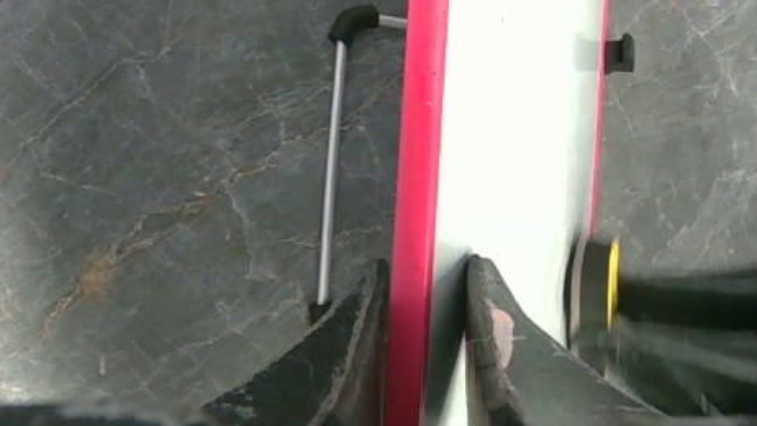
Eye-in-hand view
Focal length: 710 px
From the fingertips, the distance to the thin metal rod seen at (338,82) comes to 0.191 m.
